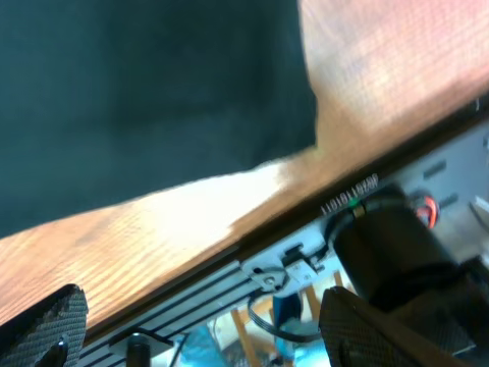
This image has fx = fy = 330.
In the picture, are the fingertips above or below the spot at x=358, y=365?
Above.
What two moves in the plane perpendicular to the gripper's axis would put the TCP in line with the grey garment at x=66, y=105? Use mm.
82 mm to the left; 31 mm up.
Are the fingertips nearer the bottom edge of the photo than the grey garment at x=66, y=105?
Yes.
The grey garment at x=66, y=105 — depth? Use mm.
Around 198 mm.
